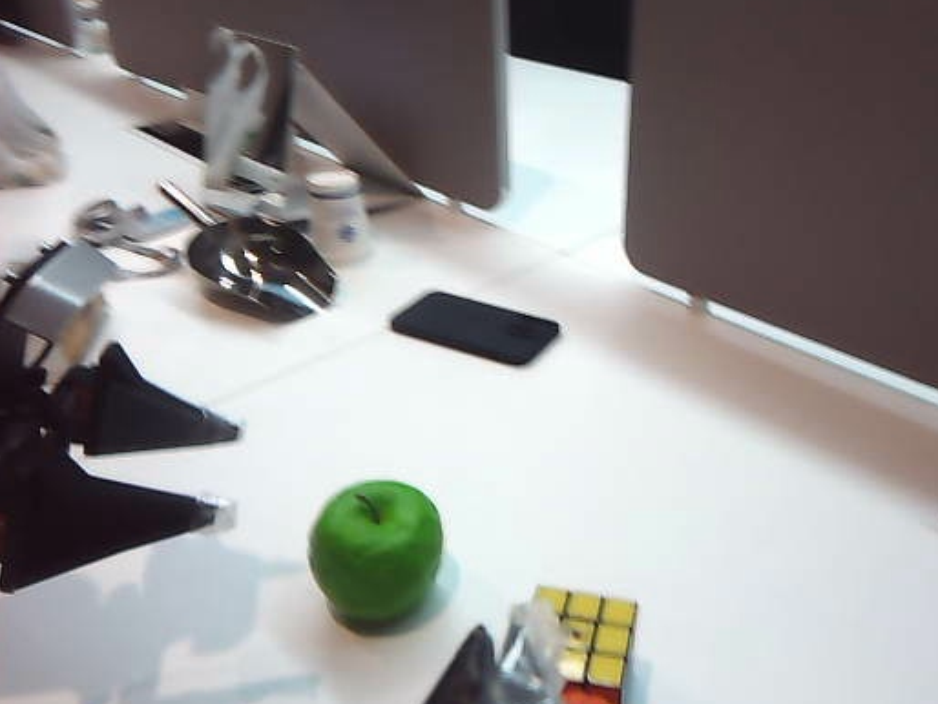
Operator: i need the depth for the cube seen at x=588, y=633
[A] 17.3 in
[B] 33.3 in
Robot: A
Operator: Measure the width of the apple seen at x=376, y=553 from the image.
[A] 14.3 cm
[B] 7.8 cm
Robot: B
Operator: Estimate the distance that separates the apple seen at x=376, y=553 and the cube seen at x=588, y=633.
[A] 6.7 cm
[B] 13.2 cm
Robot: B
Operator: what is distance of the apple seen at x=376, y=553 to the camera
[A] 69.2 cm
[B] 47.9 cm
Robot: B
